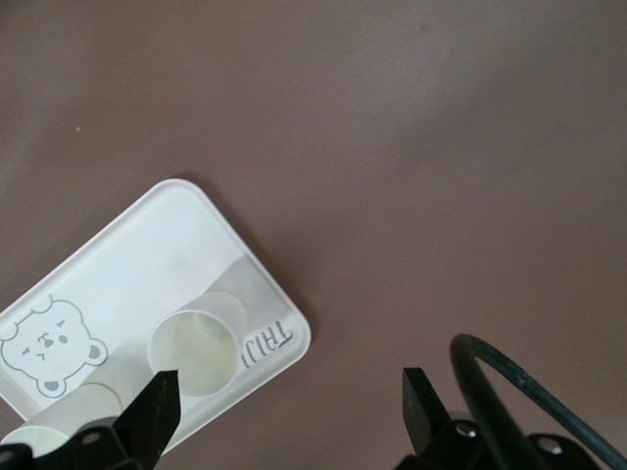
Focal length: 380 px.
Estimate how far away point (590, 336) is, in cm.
38.4
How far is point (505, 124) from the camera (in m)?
0.349
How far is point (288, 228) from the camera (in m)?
0.372
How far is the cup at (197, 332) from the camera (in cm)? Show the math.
Actual size: about 9.4 cm
Edge pixels: (184, 394), (207, 292)
Size in pixels = sqrt((207 - 184)^2 + (394 - 292)^2) = 105 px
Depth = focal length * actual size / size in pixels = 380 * 9.4 / 105 = 34.0 cm
